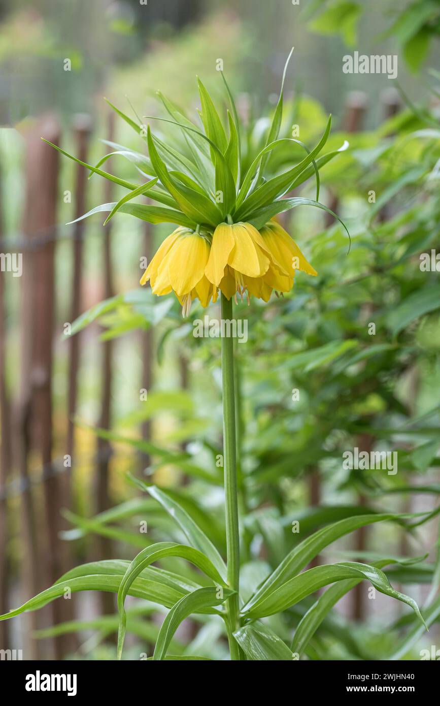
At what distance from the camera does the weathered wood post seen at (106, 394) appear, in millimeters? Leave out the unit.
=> 2030
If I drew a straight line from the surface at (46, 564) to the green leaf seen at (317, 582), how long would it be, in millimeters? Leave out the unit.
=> 1168
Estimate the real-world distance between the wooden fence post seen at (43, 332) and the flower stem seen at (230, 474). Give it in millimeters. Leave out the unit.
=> 1035
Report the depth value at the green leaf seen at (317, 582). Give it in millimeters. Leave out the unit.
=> 848
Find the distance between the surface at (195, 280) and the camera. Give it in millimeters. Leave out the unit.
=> 795
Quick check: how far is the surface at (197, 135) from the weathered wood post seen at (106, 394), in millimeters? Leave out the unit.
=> 1240
